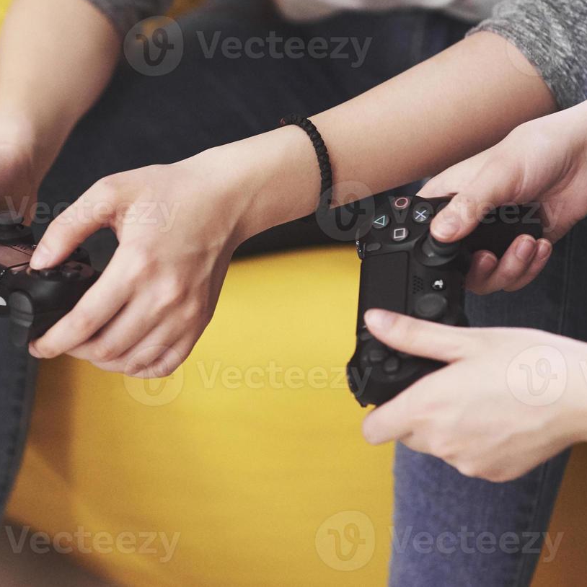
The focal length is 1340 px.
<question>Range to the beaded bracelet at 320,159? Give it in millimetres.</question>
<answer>About 933 millimetres.</answer>
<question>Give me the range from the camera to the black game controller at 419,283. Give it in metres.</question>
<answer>About 0.847 metres.</answer>
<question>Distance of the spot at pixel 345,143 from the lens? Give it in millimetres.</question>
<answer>About 943 millimetres.</answer>
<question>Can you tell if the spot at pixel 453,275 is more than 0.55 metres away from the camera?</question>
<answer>Yep.</answer>
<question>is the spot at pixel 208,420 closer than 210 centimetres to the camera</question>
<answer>Yep.</answer>
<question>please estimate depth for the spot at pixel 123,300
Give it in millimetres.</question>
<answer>About 873 millimetres.</answer>
